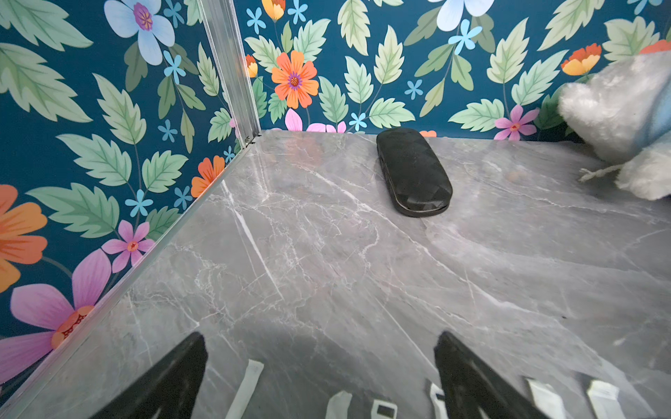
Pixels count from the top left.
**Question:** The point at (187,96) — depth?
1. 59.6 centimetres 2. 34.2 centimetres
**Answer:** 2

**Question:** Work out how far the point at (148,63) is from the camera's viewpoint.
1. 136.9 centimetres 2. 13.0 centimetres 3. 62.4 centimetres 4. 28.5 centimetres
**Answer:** 4

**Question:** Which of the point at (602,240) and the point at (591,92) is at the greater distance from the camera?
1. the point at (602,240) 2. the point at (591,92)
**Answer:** 2

